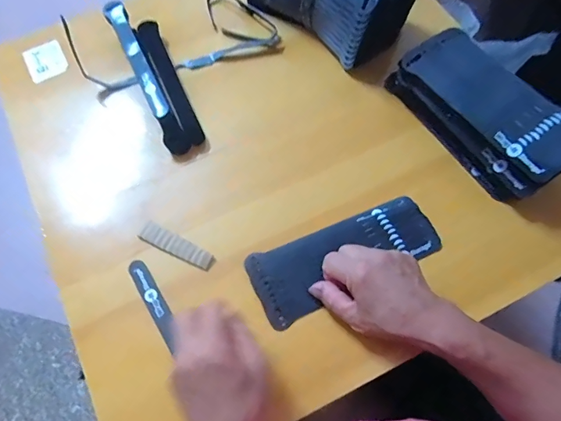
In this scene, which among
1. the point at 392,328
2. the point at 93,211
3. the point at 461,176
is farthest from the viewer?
the point at 461,176

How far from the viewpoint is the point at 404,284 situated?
13.85 inches

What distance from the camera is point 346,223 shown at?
0.429 metres

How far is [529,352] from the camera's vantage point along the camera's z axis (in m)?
0.353

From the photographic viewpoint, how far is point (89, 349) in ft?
1.184

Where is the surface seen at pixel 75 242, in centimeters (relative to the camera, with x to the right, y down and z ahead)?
(-22.2, 3.4, 40.5)

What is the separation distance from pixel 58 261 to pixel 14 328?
612 millimetres

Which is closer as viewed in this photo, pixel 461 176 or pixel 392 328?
pixel 392 328

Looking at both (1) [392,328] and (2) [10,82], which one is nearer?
(1) [392,328]

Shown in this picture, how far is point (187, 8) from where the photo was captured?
0.571m

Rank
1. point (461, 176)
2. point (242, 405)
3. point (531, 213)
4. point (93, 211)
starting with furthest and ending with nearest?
1. point (531, 213)
2. point (461, 176)
3. point (93, 211)
4. point (242, 405)

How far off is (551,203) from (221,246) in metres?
0.398

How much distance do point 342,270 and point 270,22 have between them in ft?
1.215

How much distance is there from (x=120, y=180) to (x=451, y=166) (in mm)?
385

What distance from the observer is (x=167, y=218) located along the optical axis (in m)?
0.426

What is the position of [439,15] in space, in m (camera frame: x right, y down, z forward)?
(0.222, -0.274, 0.596)

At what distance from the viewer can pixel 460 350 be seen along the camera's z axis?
32.8 cm

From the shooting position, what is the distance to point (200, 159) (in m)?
0.464

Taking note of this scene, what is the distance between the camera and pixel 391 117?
0.512 meters

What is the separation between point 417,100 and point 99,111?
15.25 inches

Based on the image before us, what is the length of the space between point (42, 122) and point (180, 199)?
0.704ft

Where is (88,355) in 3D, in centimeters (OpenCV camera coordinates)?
(-18.8, 14.1, 35.9)

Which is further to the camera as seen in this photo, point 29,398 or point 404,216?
point 29,398
